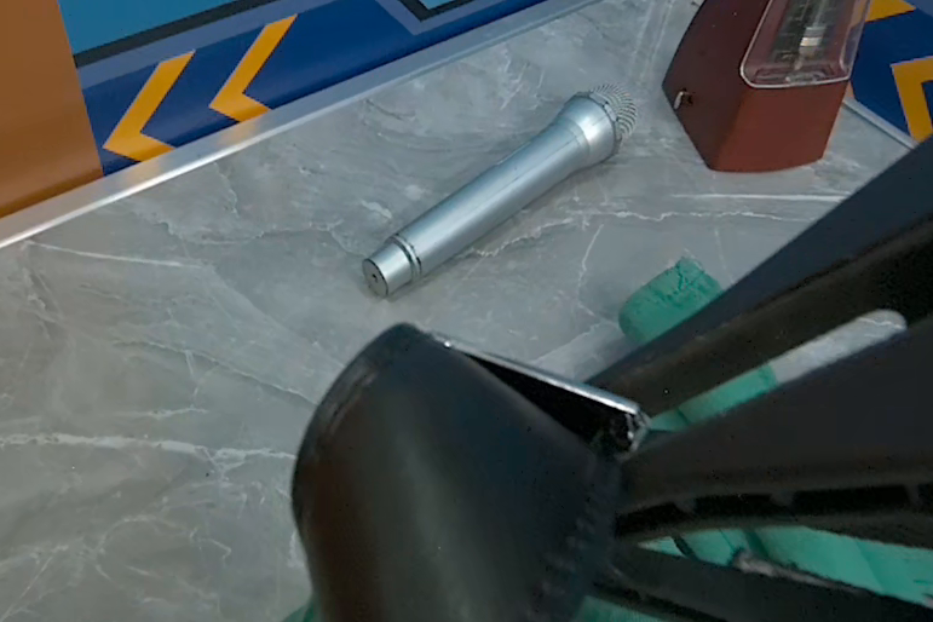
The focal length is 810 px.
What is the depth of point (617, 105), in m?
0.57
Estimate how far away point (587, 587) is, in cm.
8.5
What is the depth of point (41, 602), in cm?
38.6
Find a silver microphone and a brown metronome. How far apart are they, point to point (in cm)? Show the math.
Silver microphone: at (592, 121), depth ≈ 56.4 cm
Brown metronome: at (761, 65), depth ≈ 56.0 cm
Gap across the image ≈ 12.1 cm
Depth gap = 56.4 - 56.0 = 0.4 cm
Distance = √(gap across the image² + depth gap²) = √(12.1² + 0.4²) = 12.1 cm
